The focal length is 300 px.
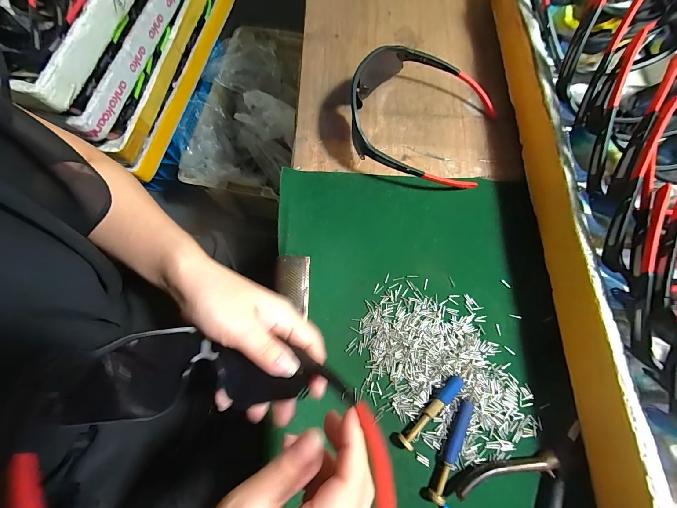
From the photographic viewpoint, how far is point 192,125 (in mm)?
864

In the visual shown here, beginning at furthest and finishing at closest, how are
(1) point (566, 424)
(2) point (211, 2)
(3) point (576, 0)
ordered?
1. (2) point (211, 2)
2. (3) point (576, 0)
3. (1) point (566, 424)

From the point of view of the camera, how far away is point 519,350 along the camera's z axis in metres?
0.294

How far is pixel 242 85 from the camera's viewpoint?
895 mm

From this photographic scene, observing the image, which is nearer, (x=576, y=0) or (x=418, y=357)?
(x=418, y=357)

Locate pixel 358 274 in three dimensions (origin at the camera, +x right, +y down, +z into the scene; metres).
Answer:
(0.021, 0.022, 0.317)

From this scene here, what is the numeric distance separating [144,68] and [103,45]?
147 mm

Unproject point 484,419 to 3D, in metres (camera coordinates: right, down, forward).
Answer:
(0.135, 0.153, 0.274)

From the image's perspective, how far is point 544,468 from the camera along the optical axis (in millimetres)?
257

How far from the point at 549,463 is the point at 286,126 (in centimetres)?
98.8

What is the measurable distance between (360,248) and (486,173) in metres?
0.180

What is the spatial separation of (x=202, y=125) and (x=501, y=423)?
952mm

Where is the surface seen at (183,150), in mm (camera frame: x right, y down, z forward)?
(-445, -298, 846)

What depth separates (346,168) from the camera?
35.6 centimetres

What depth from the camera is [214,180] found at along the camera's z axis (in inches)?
34.12

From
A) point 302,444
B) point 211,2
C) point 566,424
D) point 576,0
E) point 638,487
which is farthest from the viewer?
point 211,2

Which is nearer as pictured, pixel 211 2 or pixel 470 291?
pixel 470 291

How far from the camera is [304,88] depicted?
0.384 m

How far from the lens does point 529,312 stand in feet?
0.996

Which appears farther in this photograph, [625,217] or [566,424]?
[566,424]

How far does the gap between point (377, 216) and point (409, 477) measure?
0.253m

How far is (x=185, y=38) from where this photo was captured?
29.70 inches

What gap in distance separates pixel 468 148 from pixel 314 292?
25.5 cm
